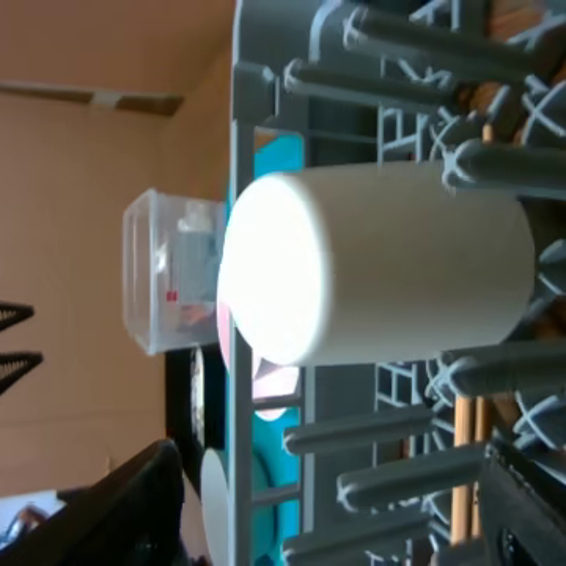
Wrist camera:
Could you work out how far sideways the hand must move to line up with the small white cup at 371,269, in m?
0.012m right

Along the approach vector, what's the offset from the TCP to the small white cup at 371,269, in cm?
about 5.8cm

